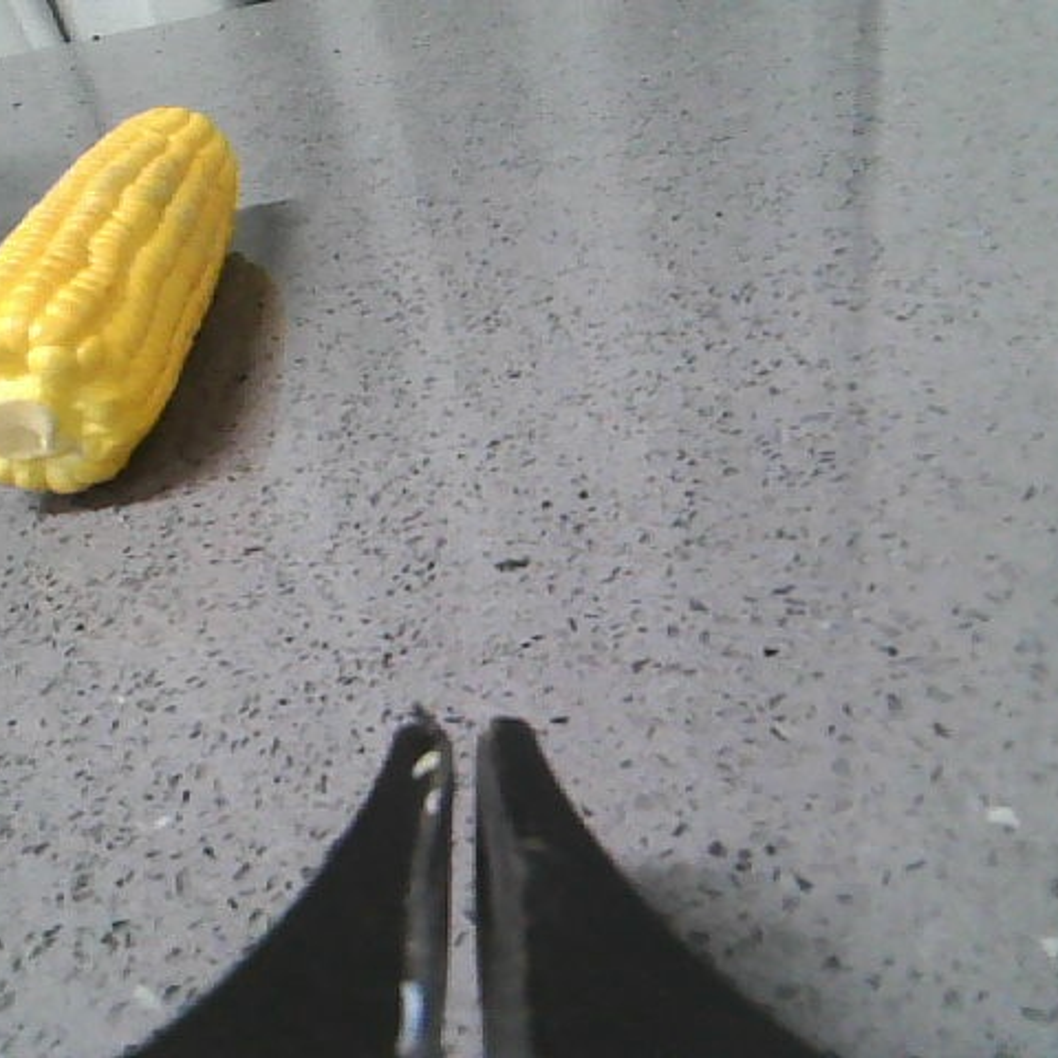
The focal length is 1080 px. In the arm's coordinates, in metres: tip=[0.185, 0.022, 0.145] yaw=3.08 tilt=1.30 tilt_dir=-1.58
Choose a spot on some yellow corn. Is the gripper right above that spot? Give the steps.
Yellow corn: at (58, 353)
Where the gripper would land: (525, 977)
Gap right in the picture ≈ -0.077 m
Gap up in the picture ≈ 0.118 m
Picture right, in the arm's axes = (cos(yaw), sin(yaw)) = (cos(3.08), sin(3.08)) = (-0.998, 0.062)
Picture up, in the arm's axes = (-sin(yaw), cos(yaw)) = (-0.062, -0.998)
Move = gap right × picture right + gap up × picture up = -0.077 × (-0.998, 0.062) + 0.118 × (-0.062, -0.998) = (0.070, -0.123) m
Target = tip + move = (0.185, 0.022) + (0.070, -0.123) = (0.255, -0.101) m
Distance to move = √(0.070² + (-0.123)²) = 0.142 m
Lined up (within 0.02 m)? 0.142 ≥ 0.02, so no
